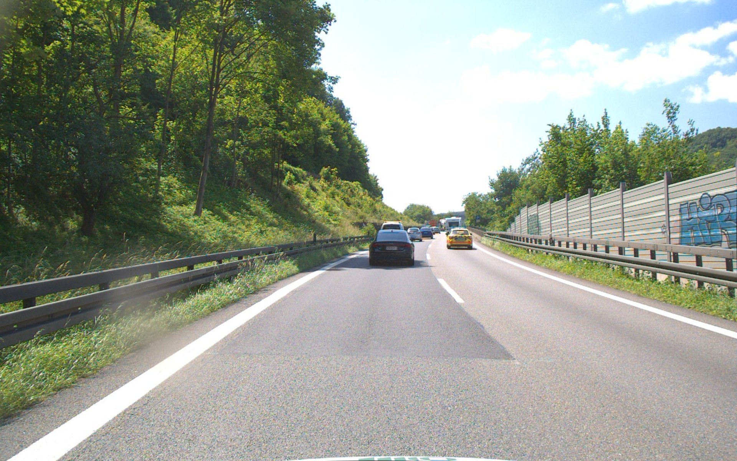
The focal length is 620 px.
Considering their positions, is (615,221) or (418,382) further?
(615,221)

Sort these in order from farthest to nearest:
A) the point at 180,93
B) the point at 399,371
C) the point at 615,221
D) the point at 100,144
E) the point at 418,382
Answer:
the point at 180,93 > the point at 615,221 > the point at 100,144 > the point at 399,371 > the point at 418,382

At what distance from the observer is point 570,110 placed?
120ft

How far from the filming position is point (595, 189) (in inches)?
1228

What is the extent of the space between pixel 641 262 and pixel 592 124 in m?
20.8

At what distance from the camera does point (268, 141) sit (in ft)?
165

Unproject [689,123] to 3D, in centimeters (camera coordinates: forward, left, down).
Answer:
(2504, -1274, -396)

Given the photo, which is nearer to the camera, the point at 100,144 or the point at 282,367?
the point at 282,367

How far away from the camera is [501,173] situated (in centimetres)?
7682

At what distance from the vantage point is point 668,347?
28.0 ft

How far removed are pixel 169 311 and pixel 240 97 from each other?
34.6 metres

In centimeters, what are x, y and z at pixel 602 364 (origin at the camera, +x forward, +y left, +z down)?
(730, -268, 154)

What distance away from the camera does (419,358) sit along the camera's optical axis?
24.3 ft

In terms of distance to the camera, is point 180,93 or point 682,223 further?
point 180,93

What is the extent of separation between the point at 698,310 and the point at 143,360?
10887 mm

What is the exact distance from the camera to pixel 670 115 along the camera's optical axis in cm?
2501

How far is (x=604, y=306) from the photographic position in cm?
1317

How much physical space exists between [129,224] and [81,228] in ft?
9.80

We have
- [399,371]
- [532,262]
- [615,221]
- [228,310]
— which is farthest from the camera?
[532,262]

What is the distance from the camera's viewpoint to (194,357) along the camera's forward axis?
7266mm

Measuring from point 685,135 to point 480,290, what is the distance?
1399cm

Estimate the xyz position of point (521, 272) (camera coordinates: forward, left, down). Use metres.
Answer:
(22.78, -5.39, 1.61)

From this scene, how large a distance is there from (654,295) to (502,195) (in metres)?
62.0
